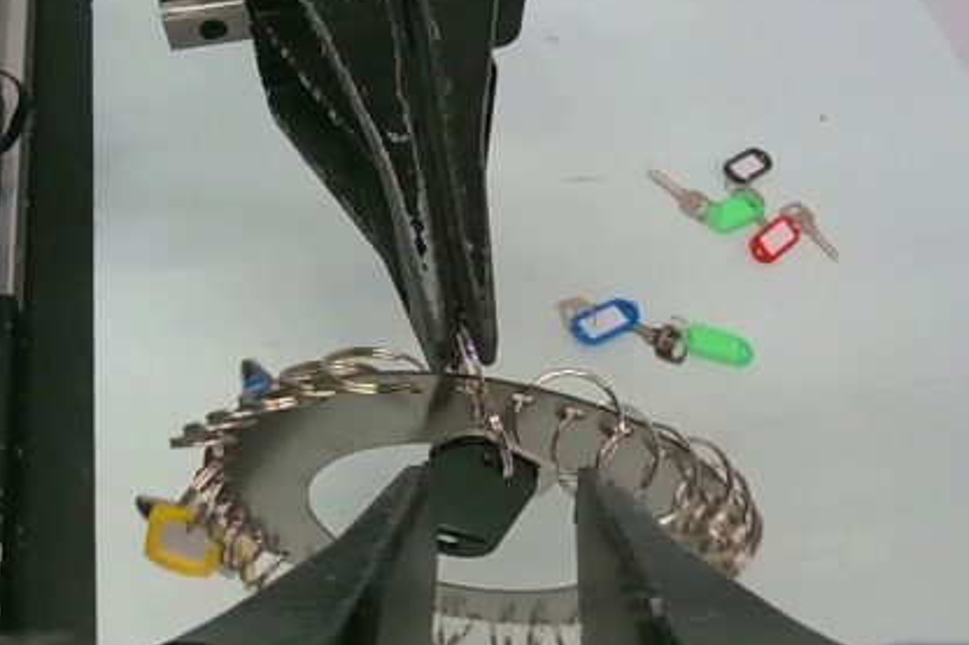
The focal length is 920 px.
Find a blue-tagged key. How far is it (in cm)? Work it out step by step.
Location: (613, 317)
Edges: (564, 322), (637, 322)
Span in the image = 637 − 564 = 73 px
Physical span ≈ 4.6 cm
Depth = focal length × physical span / span in the image = 920 × 4.6 / 73 = 58.0 cm
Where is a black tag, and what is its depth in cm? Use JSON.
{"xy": [464, 478], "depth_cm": 19.3}
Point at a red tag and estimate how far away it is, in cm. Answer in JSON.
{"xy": [779, 236], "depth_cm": 63.4}
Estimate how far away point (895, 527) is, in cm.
54.1
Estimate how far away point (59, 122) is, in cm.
56.7
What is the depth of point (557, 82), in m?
0.673
